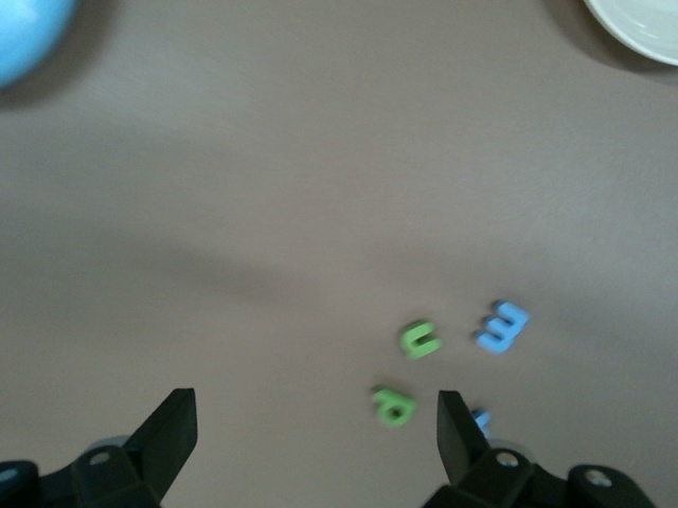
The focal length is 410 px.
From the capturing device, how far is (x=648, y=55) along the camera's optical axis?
0.824 ft

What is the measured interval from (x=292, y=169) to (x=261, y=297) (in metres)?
0.10

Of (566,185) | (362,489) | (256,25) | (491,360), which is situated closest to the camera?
(256,25)

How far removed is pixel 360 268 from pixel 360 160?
0.08m

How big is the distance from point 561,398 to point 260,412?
239 millimetres

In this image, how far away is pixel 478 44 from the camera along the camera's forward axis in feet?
0.89

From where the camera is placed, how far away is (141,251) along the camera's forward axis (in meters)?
0.30

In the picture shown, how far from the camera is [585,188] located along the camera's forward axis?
28.9 centimetres

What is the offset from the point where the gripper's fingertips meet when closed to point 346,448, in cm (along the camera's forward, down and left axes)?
(16.6, 9.1, -1.4)

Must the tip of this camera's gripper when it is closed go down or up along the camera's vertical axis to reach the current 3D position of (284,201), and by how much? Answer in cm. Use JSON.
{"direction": "up", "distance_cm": 10.3}

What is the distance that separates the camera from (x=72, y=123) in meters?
0.28

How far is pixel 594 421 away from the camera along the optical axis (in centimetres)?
32.7

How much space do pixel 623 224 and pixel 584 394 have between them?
0.14 m

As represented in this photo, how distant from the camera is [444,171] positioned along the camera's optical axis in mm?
287

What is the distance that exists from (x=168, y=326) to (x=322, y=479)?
176mm

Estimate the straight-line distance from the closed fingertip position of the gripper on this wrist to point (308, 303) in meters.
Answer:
0.14

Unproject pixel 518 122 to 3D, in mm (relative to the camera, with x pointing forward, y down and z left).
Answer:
(280, -94, -121)

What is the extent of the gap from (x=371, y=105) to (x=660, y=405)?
1.066 feet

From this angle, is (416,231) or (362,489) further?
(362,489)

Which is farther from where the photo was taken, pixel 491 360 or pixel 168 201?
pixel 491 360

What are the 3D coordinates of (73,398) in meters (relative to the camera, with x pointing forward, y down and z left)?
(0.321, 0.111, 0.212)

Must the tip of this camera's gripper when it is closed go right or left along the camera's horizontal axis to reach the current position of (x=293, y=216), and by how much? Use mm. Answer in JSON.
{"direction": "left", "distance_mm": 24}

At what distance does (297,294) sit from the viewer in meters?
0.30

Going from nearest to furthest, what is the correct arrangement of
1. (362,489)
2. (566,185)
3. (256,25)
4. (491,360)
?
1. (256,25)
2. (566,185)
3. (491,360)
4. (362,489)

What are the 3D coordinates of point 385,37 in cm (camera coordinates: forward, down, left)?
(27.0, -14.6, -2.8)

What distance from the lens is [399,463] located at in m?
0.33

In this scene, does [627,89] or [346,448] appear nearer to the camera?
[627,89]
